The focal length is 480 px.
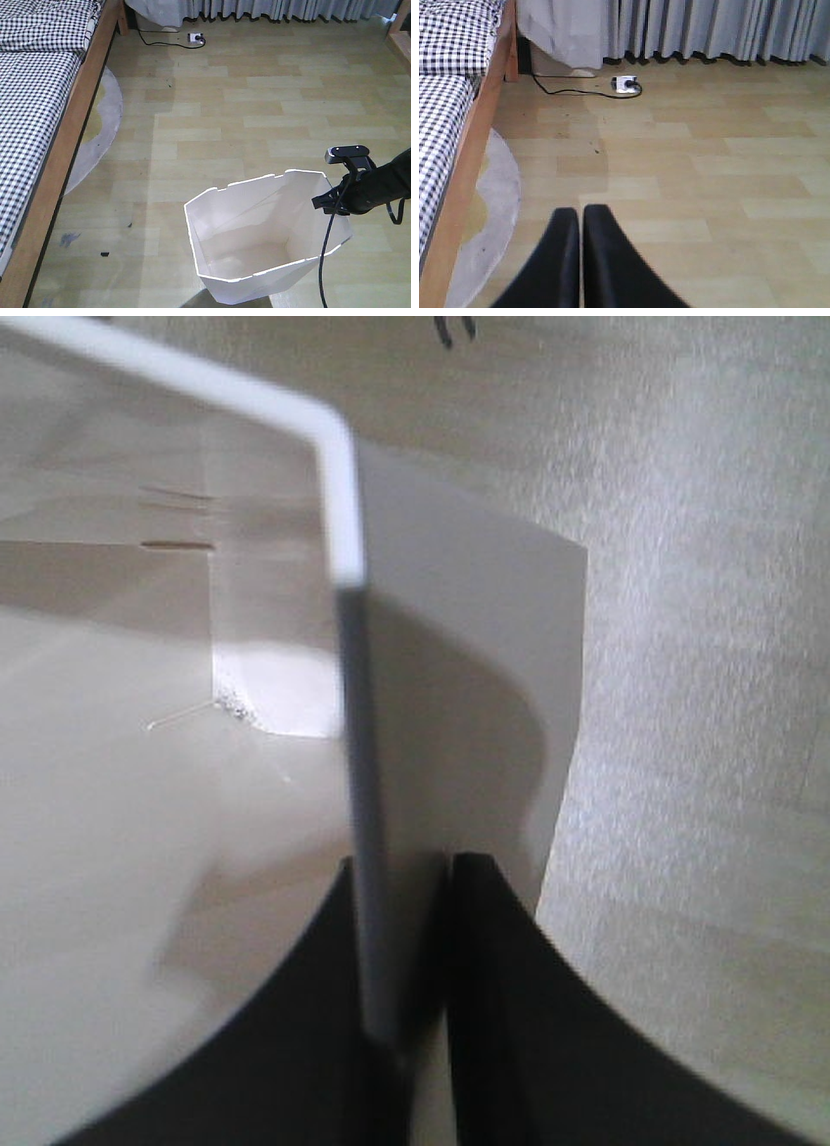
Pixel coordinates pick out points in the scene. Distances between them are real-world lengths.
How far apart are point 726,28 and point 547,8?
3.041ft

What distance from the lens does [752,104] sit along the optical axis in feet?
7.217

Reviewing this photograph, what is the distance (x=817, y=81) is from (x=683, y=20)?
27.72 inches

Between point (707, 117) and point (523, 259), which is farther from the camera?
point (707, 117)

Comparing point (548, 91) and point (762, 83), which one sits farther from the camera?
point (762, 83)

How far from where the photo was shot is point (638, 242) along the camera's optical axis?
56.59 inches

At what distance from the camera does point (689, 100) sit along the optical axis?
86.62 inches

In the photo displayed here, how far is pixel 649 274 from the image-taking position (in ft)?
0.288

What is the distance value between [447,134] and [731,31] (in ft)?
6.101

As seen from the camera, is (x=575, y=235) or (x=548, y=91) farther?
(x=548, y=91)

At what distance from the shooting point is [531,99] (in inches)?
83.06

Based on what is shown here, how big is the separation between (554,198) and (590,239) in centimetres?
148.1

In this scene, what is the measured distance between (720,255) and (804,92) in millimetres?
1218

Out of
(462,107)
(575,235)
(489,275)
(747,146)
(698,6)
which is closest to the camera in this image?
(575,235)

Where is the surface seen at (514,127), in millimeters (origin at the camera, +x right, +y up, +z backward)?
(-439, 104, -1906)

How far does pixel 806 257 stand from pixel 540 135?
0.995 m

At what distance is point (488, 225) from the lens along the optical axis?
4.646 ft

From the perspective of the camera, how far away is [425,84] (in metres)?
1.123

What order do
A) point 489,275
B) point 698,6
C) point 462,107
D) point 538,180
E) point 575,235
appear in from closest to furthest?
point 575,235 < point 462,107 < point 489,275 < point 538,180 < point 698,6

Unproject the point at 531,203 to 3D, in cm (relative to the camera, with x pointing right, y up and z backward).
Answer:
(-29.5, -15.9, -152.7)

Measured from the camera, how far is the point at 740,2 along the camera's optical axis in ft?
7.912

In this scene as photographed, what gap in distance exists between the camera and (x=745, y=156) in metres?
1.848

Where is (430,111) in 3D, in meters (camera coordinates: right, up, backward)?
(-0.422, 0.093, -1.022)
